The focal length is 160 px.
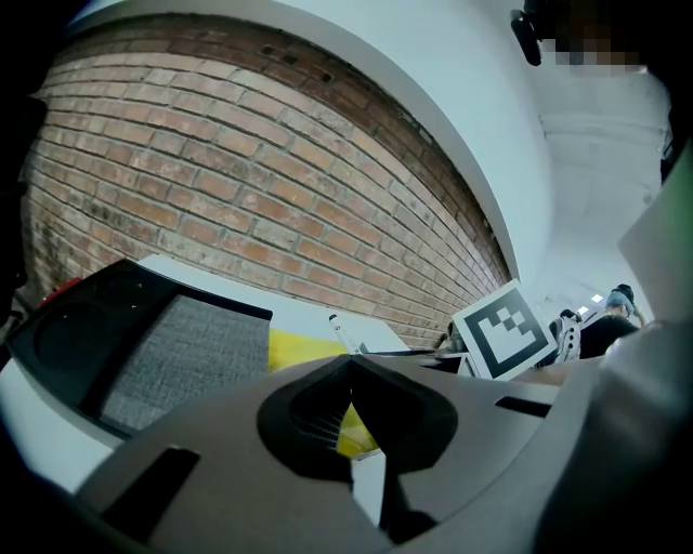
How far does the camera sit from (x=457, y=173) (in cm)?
53.5

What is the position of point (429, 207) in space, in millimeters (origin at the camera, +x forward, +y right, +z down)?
(545, 303, -257)

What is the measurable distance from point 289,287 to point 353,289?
0.682 ft

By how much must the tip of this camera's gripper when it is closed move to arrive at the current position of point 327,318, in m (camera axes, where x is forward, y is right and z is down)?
(0.360, -0.067, 0.072)

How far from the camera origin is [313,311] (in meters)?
0.47

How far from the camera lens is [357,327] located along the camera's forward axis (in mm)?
506

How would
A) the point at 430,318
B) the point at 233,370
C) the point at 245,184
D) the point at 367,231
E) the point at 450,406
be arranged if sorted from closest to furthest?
the point at 450,406 < the point at 233,370 < the point at 245,184 < the point at 367,231 < the point at 430,318

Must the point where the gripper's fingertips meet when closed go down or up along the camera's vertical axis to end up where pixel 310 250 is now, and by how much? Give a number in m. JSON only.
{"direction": "up", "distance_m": 0.125}

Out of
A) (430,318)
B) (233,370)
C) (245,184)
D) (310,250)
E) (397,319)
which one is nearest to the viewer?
(233,370)

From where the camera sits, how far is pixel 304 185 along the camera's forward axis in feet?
1.23

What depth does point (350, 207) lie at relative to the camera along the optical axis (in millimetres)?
441

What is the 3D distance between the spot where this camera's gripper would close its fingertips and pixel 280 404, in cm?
6.8

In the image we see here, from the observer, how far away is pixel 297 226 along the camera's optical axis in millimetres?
407

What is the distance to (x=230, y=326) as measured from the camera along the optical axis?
18.1 cm

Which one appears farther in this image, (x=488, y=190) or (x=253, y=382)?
(x=488, y=190)

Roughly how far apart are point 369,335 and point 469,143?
0.69 metres

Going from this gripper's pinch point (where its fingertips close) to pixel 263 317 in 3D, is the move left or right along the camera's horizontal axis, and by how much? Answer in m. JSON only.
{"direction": "left", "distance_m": 0.135}

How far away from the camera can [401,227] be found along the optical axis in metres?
0.53

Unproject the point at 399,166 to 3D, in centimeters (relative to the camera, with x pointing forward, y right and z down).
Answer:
(44.5, 16.1, -34.7)

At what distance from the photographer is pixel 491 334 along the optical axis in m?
0.09

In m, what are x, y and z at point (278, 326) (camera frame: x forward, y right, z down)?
(0.331, -0.149, 0.109)

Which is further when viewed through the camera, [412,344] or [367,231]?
[412,344]

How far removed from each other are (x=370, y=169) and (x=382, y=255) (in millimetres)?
275

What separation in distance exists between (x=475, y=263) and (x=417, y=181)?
25.94 inches

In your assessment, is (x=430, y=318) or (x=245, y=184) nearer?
(x=245, y=184)

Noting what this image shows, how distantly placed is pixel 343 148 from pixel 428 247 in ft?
1.54

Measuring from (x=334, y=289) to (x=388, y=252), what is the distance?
22.2 cm
